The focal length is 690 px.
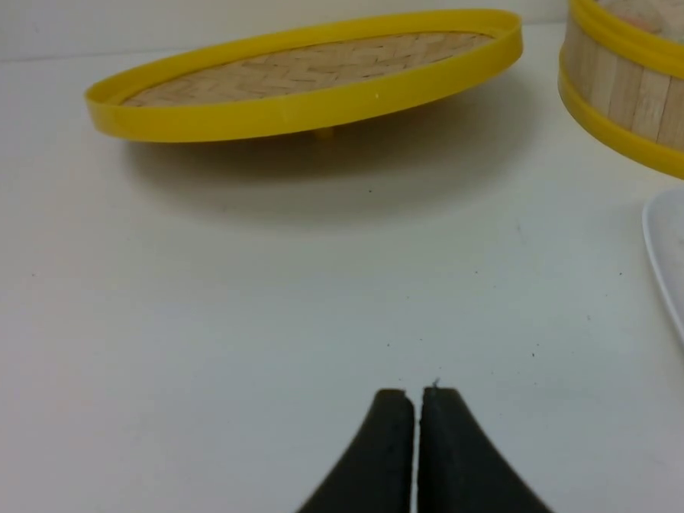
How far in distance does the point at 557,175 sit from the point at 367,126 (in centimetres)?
13.3

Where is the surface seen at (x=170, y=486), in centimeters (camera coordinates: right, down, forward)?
(-6.4, 8.6, 26.5)

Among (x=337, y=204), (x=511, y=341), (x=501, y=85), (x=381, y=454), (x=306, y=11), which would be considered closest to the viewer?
(x=381, y=454)

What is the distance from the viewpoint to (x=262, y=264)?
0.361 m

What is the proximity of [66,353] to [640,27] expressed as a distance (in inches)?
15.74

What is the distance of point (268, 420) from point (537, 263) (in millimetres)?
153

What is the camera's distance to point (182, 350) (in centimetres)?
31.8

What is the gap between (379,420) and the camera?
10.0 cm

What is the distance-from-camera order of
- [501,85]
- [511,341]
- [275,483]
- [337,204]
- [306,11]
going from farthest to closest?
[306,11]
[501,85]
[337,204]
[511,341]
[275,483]

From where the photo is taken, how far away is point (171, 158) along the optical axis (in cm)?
45.2

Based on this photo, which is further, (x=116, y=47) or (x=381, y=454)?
(x=116, y=47)

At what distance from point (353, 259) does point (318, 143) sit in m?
0.123

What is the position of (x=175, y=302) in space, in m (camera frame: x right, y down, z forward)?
(-0.081, 0.023, 0.345)

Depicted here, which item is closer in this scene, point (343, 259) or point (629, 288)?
point (629, 288)

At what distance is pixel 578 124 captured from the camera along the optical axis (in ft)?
1.446

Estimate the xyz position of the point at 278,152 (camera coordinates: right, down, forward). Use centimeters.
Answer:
(-4.0, -6.7, 44.7)

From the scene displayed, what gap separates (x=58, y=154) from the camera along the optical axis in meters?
0.469

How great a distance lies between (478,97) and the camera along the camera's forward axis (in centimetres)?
48.0

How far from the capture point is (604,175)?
0.394 meters

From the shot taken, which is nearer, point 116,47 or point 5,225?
point 5,225

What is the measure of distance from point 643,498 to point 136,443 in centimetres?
19.4

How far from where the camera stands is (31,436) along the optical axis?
0.291 m

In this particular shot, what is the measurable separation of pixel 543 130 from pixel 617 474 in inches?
9.95
